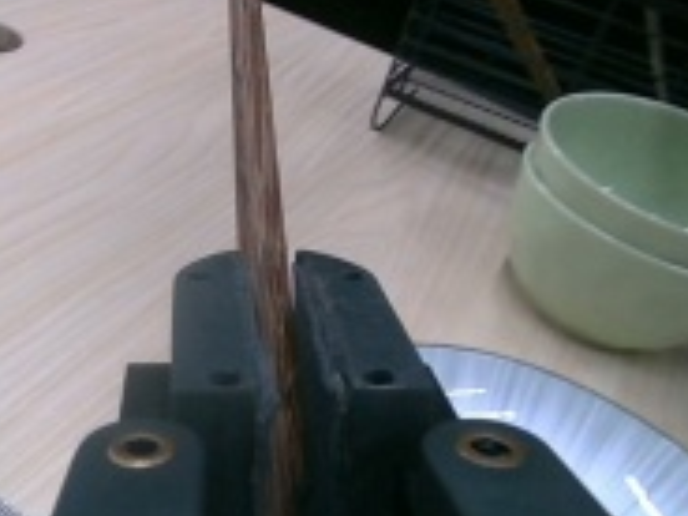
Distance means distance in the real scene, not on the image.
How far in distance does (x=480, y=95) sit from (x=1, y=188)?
35.5 centimetres

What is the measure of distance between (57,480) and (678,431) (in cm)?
26.7

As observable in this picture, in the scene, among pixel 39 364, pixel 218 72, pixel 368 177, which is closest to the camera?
pixel 39 364

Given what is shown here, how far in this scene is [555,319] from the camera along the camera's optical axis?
407 mm

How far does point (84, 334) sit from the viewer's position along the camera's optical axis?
303 mm

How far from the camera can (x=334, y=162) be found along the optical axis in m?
0.48

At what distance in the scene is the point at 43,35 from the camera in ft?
1.66

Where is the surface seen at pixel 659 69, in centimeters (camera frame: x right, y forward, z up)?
(17.1, 48.9, 10.4)

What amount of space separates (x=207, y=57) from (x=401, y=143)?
146 millimetres

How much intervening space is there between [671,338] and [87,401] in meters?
0.26

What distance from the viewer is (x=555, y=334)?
40.8 centimetres

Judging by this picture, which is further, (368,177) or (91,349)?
(368,177)

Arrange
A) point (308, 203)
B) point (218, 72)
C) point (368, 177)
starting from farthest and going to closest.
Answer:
point (218, 72)
point (368, 177)
point (308, 203)

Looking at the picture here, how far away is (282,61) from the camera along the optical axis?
581 millimetres

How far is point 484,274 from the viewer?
43.2 centimetres

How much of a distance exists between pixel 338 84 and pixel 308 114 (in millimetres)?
62

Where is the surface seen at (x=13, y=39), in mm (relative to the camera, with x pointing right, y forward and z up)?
(-209, 487, 139)

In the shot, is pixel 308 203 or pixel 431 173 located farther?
pixel 431 173

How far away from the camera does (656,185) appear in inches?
17.54

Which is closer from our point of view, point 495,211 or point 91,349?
point 91,349

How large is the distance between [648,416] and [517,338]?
6.2 cm

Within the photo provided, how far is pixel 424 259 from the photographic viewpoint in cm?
42.8

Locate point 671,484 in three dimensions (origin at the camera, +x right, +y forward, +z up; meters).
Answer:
(0.107, 0.295, -0.076)
